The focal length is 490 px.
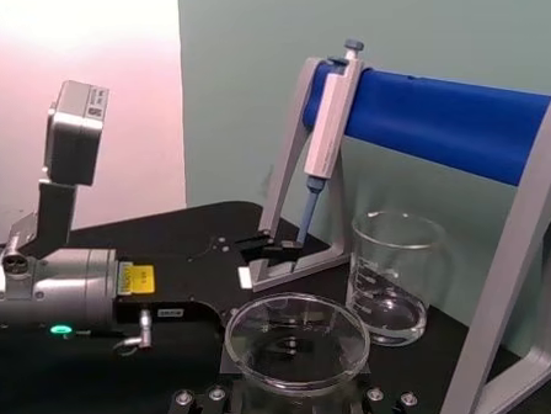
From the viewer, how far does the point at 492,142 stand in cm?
37.5

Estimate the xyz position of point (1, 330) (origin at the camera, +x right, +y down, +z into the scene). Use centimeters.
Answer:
(-17.9, 8.1, 31.4)

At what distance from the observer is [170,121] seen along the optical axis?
1067 mm

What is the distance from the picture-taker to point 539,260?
0.460m

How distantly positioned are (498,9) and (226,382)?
447mm

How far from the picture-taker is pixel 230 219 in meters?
0.794

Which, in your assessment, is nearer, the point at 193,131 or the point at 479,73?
the point at 479,73

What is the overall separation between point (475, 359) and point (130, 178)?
86.1 centimetres

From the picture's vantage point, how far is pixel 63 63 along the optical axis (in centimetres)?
91.8

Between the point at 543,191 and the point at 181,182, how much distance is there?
0.896 m

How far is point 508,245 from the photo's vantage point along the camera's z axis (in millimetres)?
356

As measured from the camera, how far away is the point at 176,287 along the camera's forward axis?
0.346 m

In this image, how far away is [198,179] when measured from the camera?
1.065 meters

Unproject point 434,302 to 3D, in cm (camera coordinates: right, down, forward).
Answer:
(19.1, 11.4, 58.2)

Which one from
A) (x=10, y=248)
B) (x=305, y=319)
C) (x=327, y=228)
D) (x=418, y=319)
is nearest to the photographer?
(x=305, y=319)

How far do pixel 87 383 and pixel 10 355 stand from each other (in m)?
0.093

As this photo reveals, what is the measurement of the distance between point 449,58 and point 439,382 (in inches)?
12.80

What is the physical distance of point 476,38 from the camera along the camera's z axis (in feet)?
1.566

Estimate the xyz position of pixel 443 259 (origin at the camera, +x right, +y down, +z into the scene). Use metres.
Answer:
(0.195, 0.061, 0.564)

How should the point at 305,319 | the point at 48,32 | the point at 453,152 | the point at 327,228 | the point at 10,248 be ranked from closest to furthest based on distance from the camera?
the point at 305,319
the point at 10,248
the point at 453,152
the point at 327,228
the point at 48,32

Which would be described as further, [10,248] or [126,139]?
[126,139]

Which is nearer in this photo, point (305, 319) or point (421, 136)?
point (305, 319)

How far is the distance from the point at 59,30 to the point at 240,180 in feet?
1.442
